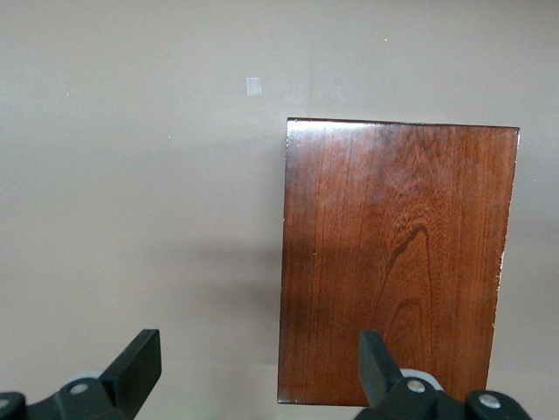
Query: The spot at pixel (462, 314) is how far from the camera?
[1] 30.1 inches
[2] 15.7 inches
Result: 2
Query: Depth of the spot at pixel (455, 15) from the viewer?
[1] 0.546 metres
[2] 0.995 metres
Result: 1
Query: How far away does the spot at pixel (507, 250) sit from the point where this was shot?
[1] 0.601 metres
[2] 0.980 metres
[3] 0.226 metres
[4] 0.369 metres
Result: 1
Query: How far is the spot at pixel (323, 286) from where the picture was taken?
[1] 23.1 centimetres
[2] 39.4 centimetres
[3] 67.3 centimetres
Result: 2
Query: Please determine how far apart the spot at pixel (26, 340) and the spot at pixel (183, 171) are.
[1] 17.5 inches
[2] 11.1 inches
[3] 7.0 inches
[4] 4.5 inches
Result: 1
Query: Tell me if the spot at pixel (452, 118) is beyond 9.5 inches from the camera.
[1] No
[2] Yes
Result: 2
